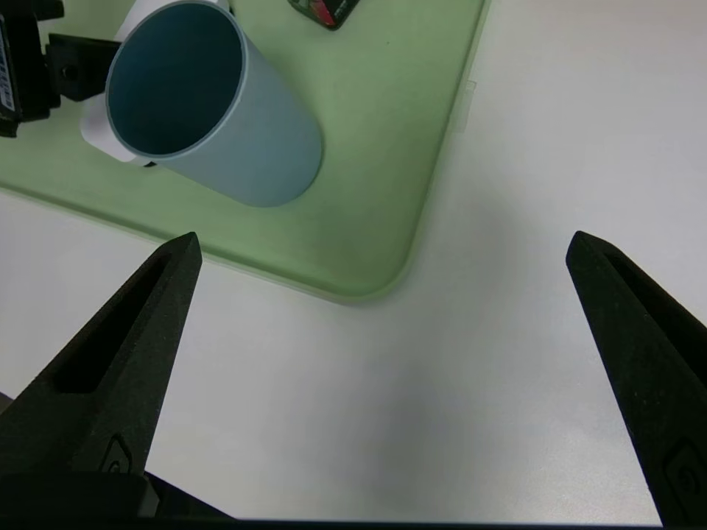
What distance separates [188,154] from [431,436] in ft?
0.60

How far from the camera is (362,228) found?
0.28 meters

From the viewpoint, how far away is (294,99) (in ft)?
0.81

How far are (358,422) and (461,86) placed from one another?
0.20 meters

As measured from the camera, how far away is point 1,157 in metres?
0.37

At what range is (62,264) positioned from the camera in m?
0.34

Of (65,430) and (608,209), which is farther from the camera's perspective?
(608,209)

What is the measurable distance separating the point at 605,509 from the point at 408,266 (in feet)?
0.49

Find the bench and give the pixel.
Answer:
[528,411]

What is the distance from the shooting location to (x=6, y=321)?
1.156 ft

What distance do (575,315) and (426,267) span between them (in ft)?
0.26

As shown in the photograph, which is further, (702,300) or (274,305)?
(274,305)

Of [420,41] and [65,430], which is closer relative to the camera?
[65,430]

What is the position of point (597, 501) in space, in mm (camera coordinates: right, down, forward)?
(116, 113, 227)

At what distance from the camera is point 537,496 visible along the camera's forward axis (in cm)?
23.5

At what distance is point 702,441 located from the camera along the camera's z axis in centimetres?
6.7

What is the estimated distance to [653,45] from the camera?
24.9 centimetres

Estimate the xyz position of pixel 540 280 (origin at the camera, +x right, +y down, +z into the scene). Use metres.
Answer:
(0.096, 0.008, 0.248)
